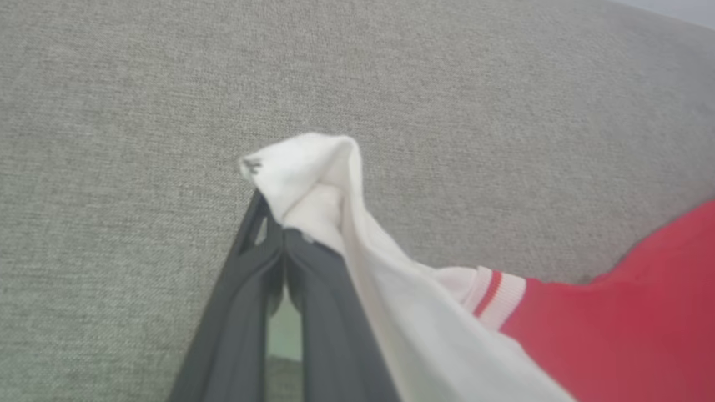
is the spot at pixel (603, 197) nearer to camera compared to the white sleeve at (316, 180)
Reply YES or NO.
NO
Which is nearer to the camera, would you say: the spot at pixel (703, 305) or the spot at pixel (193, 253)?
spot at pixel (193, 253)
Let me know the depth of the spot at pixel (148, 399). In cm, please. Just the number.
11.7
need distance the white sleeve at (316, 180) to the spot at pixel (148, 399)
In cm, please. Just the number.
8.4
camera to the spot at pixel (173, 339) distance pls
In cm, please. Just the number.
12.5
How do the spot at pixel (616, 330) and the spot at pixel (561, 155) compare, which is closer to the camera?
spot at pixel (616, 330)
